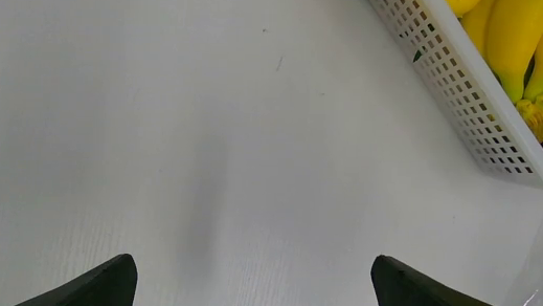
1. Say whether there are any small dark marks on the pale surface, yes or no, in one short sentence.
Yes, there are a few small dark marks on it.
2. In order to align with the bananas near (x=533, y=22), should the arm translate left or right?
right
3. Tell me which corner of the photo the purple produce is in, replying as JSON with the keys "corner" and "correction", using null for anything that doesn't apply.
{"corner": "top right", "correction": "The produce is yellow, not purple."}
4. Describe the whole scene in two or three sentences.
A mostly bare, pale surface fills the view, with a white perforated basket holding smooth yellow produce in the top right corner. Two dark gripper fingers reach in from the bottom edge, with nothing held between them.
